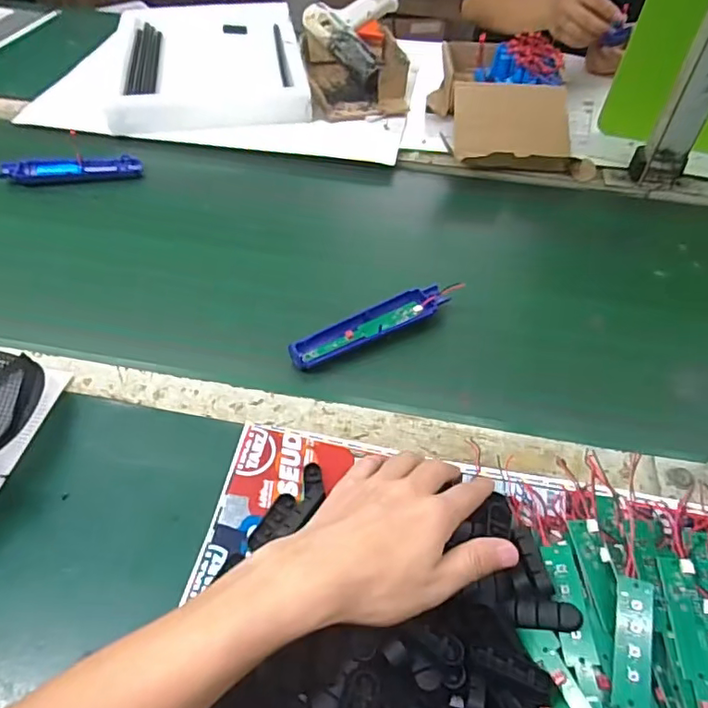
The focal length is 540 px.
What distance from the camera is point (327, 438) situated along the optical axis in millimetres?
446

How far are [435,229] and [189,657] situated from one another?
633 millimetres

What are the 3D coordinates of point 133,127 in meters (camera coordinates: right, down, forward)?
(-0.308, -0.317, 0.760)

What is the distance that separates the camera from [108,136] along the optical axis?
0.753 m

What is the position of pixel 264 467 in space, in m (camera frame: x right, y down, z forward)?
(-0.070, 0.089, 0.427)

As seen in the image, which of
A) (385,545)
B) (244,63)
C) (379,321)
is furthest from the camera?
(244,63)

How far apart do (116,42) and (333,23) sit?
372mm

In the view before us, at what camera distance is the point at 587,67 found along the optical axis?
0.946m

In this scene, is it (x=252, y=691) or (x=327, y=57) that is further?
(x=327, y=57)

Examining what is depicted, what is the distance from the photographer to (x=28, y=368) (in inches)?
18.18

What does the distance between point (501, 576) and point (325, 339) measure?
0.270m

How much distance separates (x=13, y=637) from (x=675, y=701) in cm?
41.5

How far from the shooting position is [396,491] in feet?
1.117

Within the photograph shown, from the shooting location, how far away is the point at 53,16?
106.7cm

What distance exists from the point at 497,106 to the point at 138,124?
509mm

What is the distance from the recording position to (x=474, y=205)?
76.3cm

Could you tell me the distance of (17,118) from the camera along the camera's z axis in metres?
0.790

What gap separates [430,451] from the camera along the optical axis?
1.506 ft

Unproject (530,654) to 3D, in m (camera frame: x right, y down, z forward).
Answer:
(0.106, 0.181, 0.327)

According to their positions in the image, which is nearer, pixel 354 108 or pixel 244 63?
pixel 354 108

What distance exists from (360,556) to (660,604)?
195 millimetres

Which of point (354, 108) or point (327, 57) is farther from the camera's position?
point (327, 57)

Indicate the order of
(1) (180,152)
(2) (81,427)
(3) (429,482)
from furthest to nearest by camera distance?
1. (1) (180,152)
2. (2) (81,427)
3. (3) (429,482)
